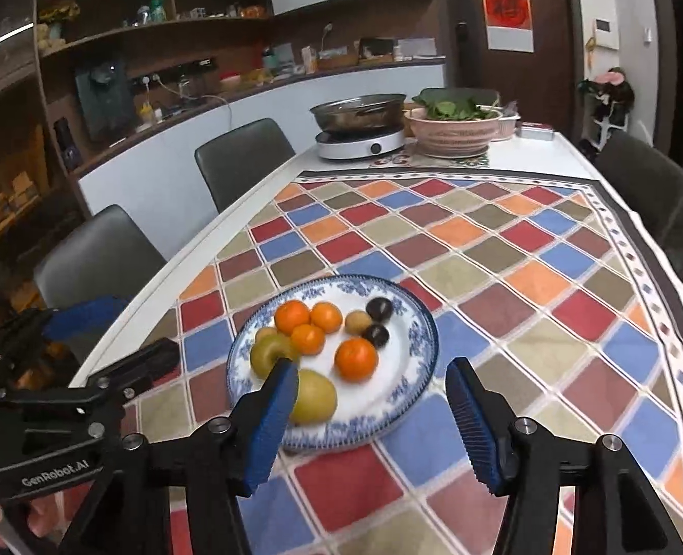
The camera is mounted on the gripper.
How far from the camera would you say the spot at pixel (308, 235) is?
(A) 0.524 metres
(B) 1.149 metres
A

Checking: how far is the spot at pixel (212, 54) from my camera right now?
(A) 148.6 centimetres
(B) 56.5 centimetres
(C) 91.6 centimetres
A

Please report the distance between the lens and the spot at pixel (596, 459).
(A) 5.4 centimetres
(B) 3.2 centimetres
A

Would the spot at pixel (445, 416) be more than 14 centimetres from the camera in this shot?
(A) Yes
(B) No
A

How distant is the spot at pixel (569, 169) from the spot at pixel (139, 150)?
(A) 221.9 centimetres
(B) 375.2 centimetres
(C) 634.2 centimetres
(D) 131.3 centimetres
D

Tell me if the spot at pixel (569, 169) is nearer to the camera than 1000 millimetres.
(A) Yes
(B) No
A

